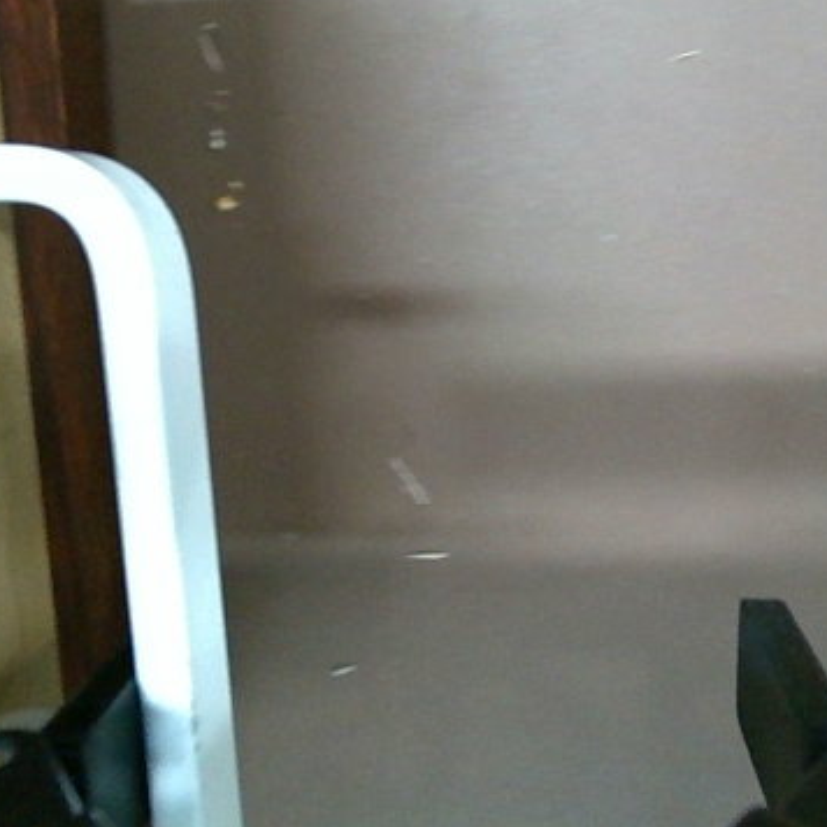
### If I want the jaws centered on the white bar @ (124,226) vertically in the wrist view, how far up or down do I go?
1: down by 7 cm
2: up by 7 cm
2

### Looking at the image, how far left or right of the fingertips is the white bar @ (124,226)?
1: right by 4 cm
2: left by 4 cm
2

